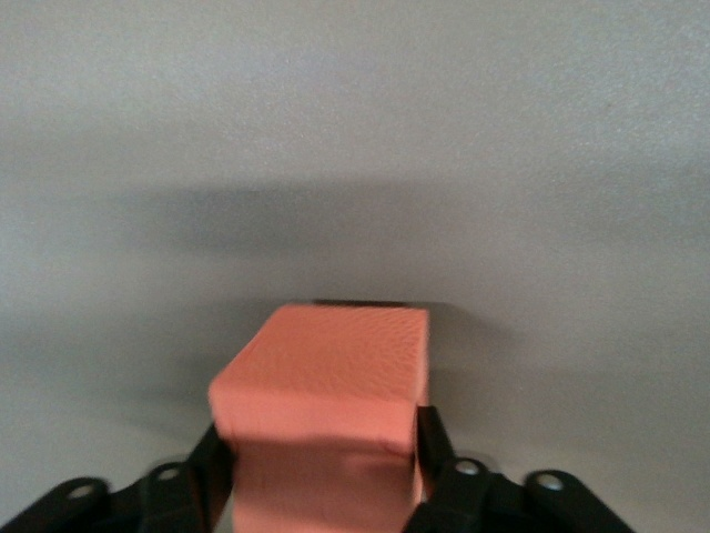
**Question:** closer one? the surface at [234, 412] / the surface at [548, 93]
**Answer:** The surface at [234, 412].

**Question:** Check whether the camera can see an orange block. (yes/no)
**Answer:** Yes.

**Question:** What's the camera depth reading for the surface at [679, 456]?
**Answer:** 17.5 cm.

